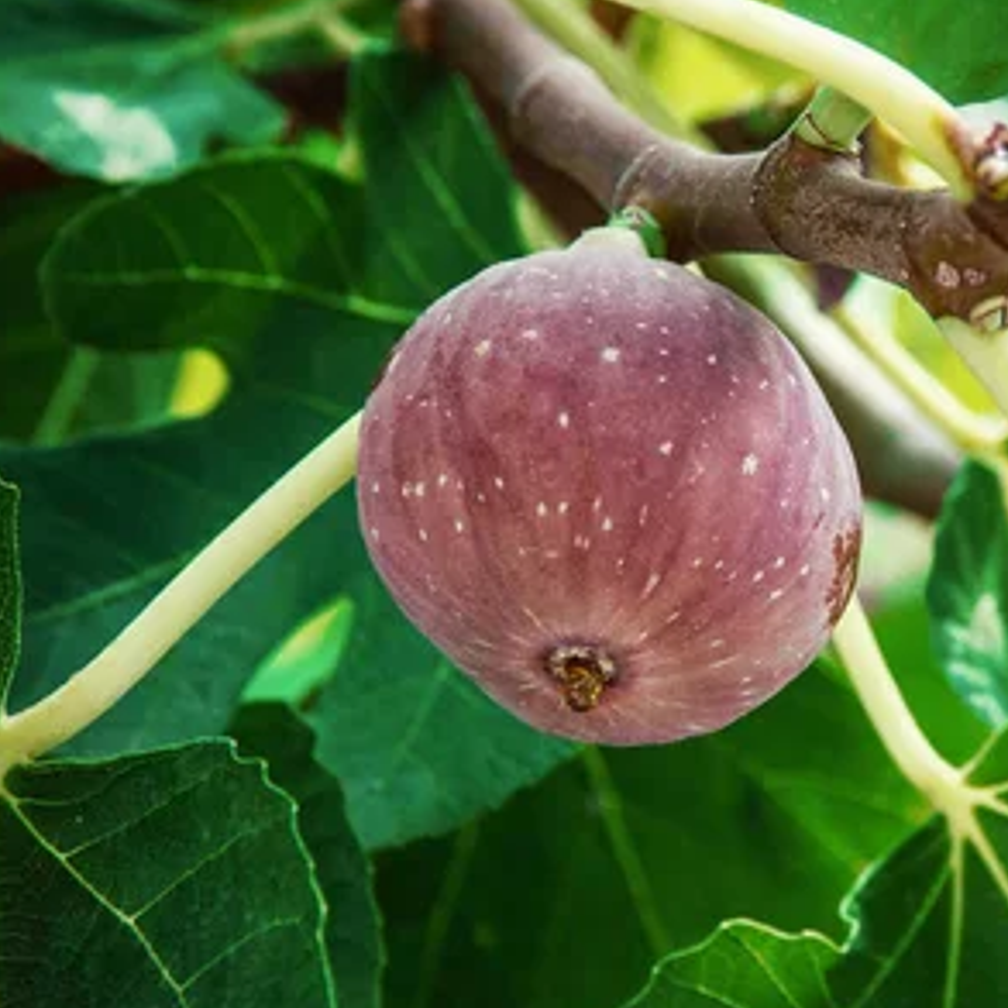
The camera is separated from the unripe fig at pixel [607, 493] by 12.5 inches.
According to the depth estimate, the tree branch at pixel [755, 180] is 13.8 inches from the camera.
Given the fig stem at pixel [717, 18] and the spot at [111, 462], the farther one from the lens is the spot at [111, 462].
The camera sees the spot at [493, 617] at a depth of 12.8 inches.
